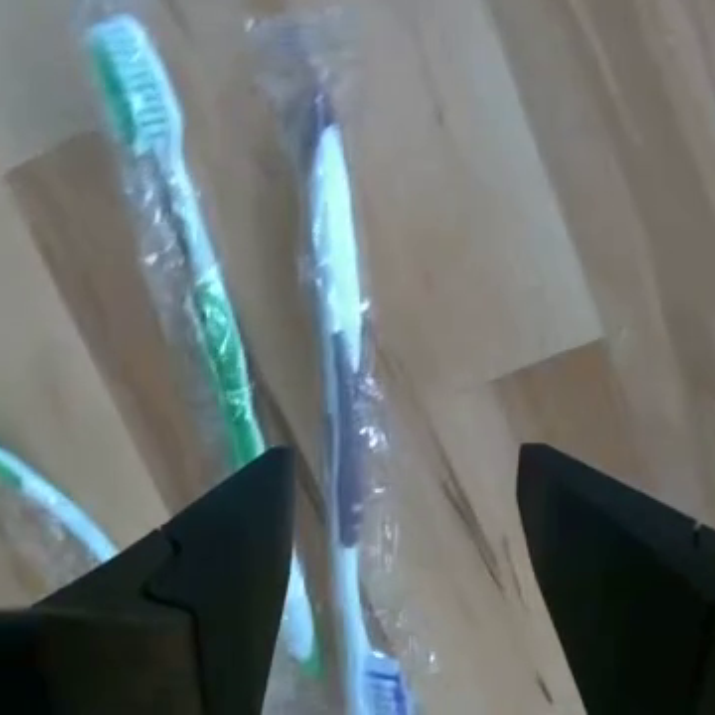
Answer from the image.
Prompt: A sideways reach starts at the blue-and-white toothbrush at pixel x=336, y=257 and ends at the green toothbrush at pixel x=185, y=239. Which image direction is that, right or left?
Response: left

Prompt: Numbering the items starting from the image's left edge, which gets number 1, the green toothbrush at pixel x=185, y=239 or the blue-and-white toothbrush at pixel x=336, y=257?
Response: the green toothbrush

